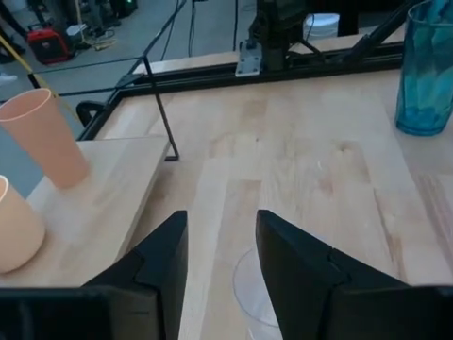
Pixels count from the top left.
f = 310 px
shift to point the fingers at the blue cup at x=449, y=32	267 mm to the right; 87 mm up
range to the pale orange cup at x=29, y=117 from gripper tips	341 mm
TCP to the blue cup at x=449, y=32 along tool axis	268 mm
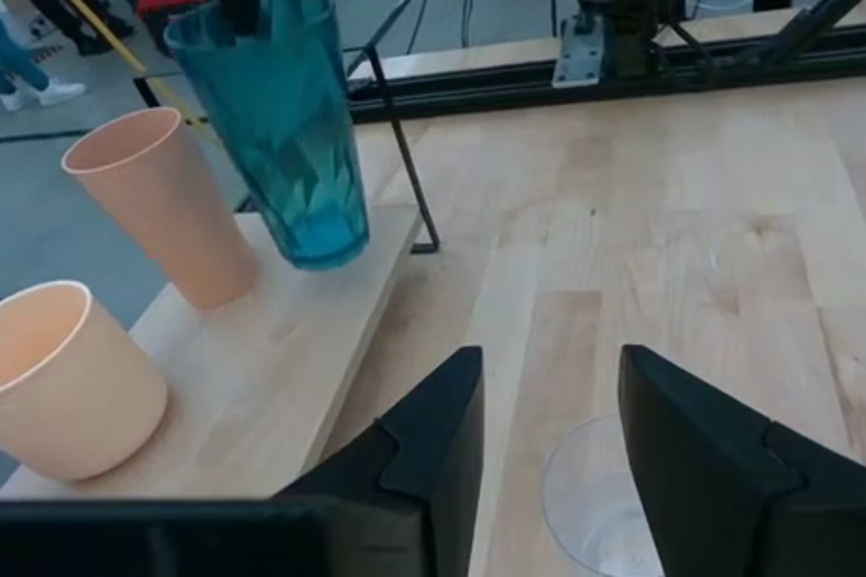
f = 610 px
range to the cup at x=40, y=375 from gripper tips	298 mm
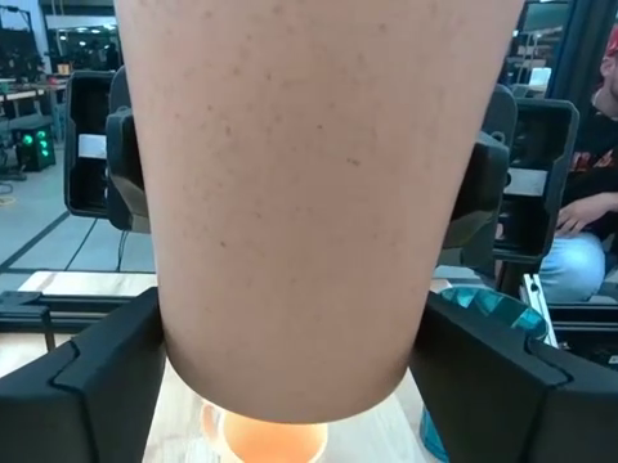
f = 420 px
range to the mug at x=249, y=441 from gripper tips	281 mm
